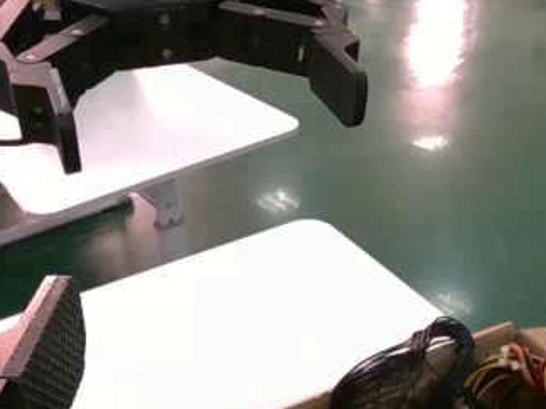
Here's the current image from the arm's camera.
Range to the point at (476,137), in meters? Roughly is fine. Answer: 2.86
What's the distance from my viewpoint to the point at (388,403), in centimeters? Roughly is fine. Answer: 50
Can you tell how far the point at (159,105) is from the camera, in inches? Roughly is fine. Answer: 67
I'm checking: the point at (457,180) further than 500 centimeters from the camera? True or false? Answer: false
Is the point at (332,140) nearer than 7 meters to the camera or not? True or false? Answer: true
